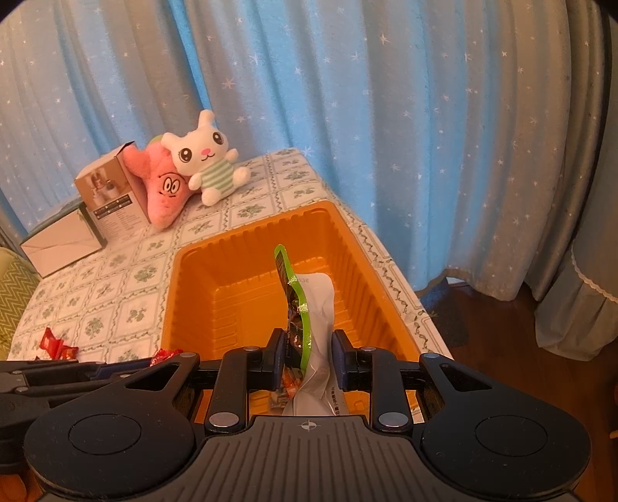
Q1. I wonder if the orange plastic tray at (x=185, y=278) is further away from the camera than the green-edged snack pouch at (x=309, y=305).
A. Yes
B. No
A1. A

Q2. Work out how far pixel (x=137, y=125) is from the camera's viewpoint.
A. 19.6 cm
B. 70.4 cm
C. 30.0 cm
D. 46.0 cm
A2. B

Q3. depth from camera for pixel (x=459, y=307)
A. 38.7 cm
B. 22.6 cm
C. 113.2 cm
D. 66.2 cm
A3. C

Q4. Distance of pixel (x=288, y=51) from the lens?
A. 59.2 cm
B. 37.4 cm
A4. A

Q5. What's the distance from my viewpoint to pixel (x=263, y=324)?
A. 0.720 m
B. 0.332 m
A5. B

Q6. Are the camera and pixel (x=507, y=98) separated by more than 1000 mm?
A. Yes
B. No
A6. B

